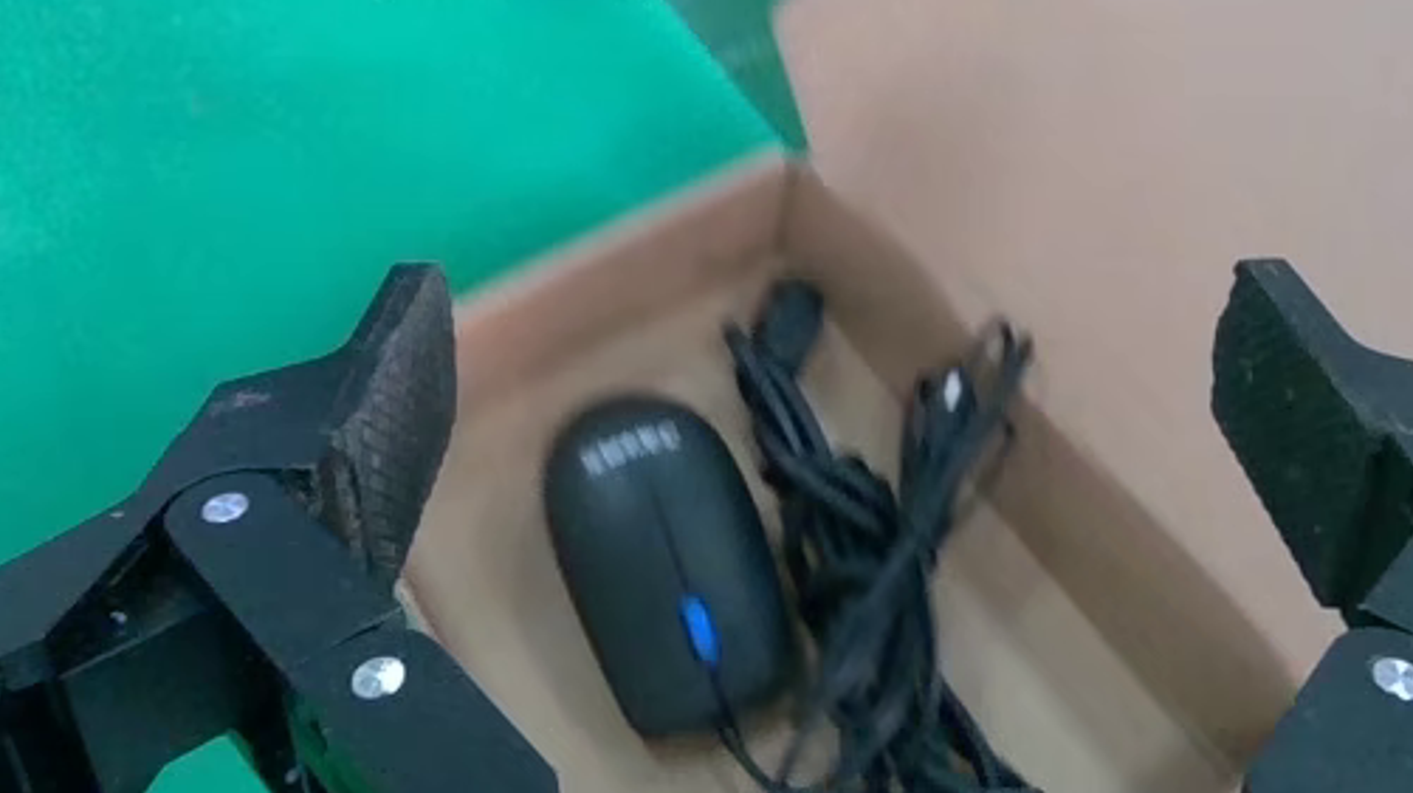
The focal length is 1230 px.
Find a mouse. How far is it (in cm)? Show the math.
Location: (661, 554)
Edges: (601, 405), (733, 720)
Apparent size = √((733 − 601)² + (720 − 405)²) = 342 px
Physical size ≈ 9.8 cm
Depth = focal length × physical size ÷ apparent size = 1230 × 9.8 ÷ 342 = 35.2 cm
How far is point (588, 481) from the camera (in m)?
0.358
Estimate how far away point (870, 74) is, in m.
0.376
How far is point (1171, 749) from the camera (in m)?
0.375
